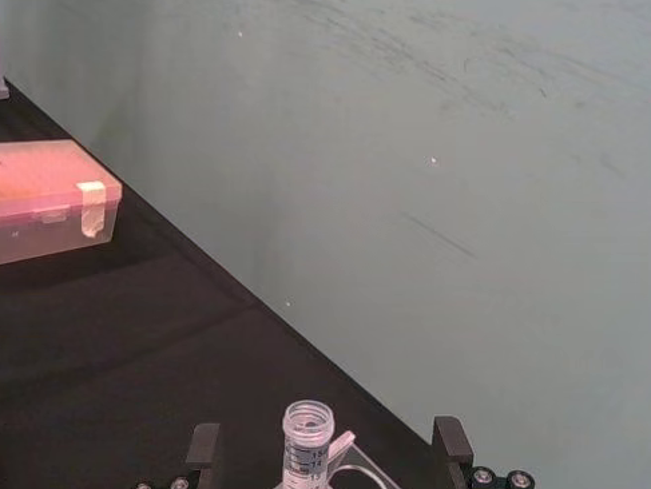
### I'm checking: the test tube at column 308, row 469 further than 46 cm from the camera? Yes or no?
no

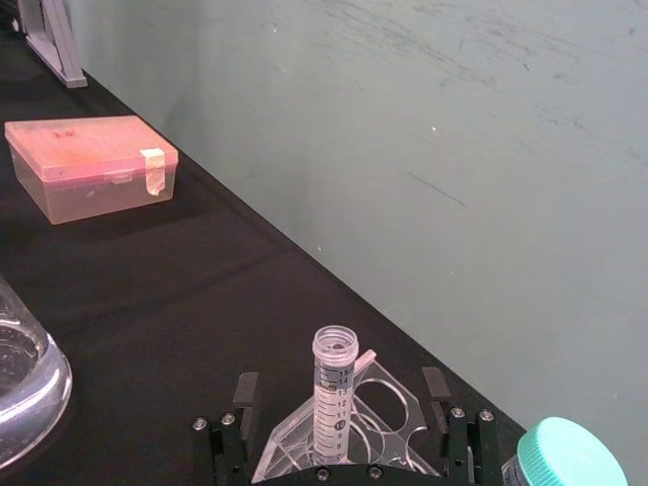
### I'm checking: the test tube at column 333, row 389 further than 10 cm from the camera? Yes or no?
yes

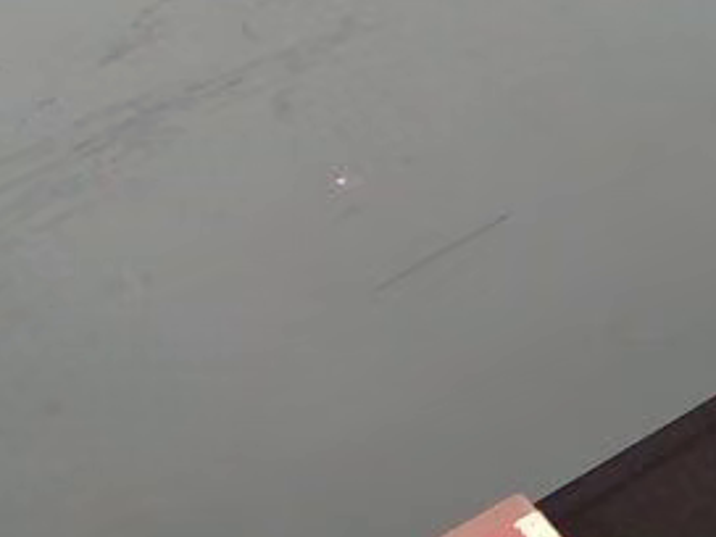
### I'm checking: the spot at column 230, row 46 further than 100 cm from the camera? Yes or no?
no

